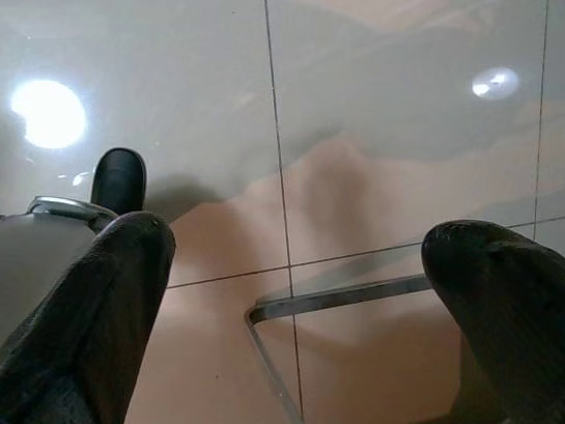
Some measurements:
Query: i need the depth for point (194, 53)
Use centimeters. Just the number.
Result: 57.1
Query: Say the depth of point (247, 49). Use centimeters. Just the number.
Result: 58.7
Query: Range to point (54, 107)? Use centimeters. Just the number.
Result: 54.5
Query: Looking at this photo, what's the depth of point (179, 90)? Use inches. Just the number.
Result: 22.7
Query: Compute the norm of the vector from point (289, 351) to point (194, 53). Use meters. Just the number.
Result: 0.488
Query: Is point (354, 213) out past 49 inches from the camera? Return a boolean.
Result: False
